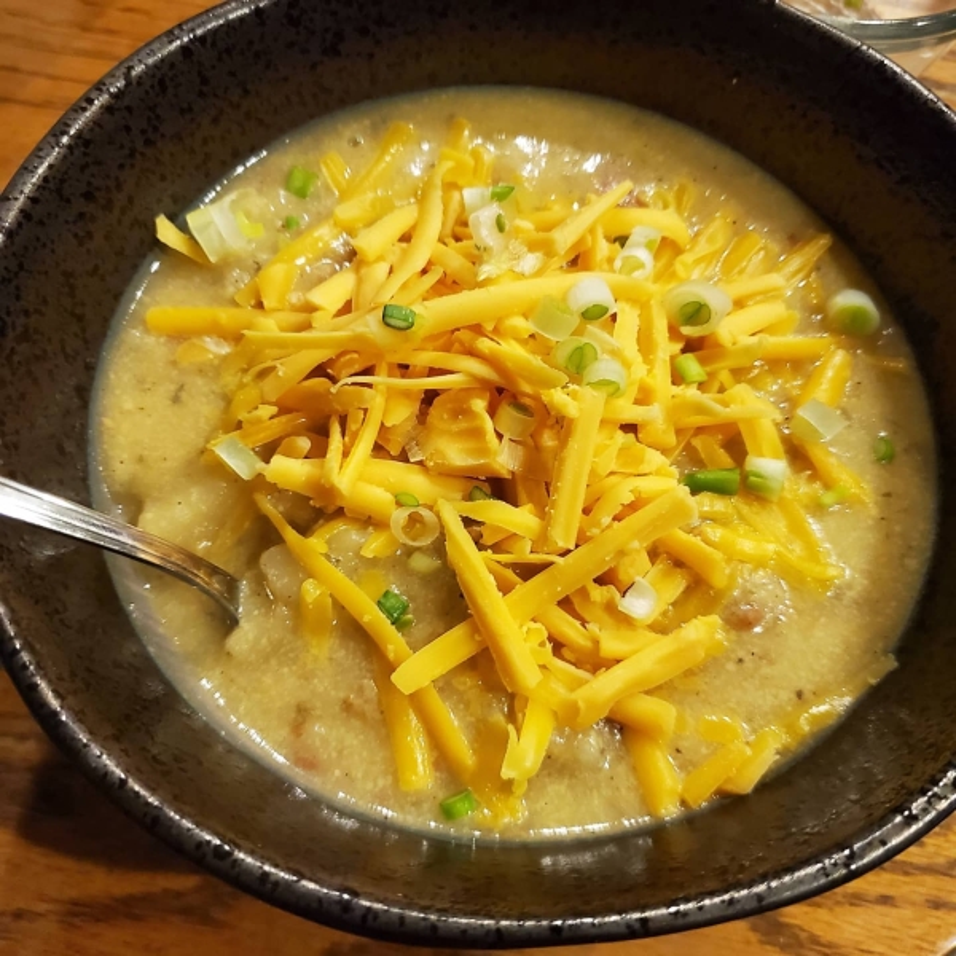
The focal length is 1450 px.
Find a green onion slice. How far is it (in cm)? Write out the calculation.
Position in the image: (225, 225)
Edge pixels: (201, 246), (257, 193)
Size in pixels = √((257 − 201)² + (246 − 193)²) = 77 px
Real size ≈ 1.1 cm
Distance from the camera = focal length × real size ÷ size in pixels = 1450 × 1.1 ÷ 77 = 20.7 cm
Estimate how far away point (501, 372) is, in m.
0.187
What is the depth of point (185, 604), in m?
0.194
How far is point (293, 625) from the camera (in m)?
0.189
